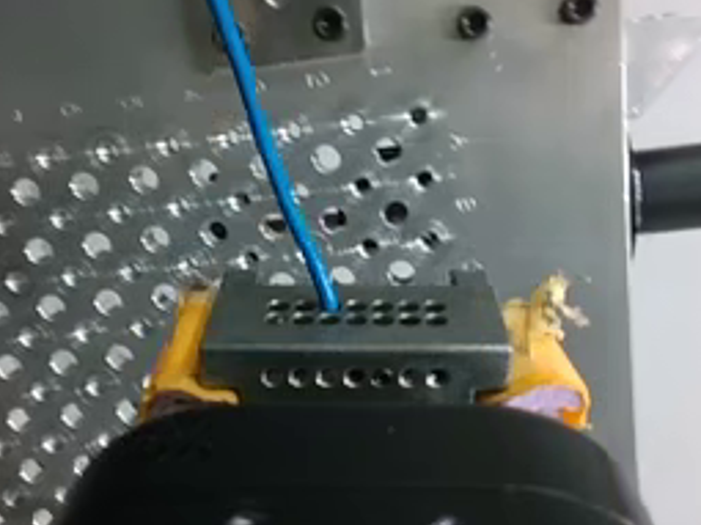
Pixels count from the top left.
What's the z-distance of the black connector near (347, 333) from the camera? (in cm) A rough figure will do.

~11 centimeters.

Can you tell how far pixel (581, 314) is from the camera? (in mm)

~269 millimeters.

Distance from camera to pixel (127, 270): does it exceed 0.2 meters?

Yes.

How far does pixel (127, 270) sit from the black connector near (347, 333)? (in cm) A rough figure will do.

~18 centimeters.

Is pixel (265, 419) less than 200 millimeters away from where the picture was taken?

Yes.

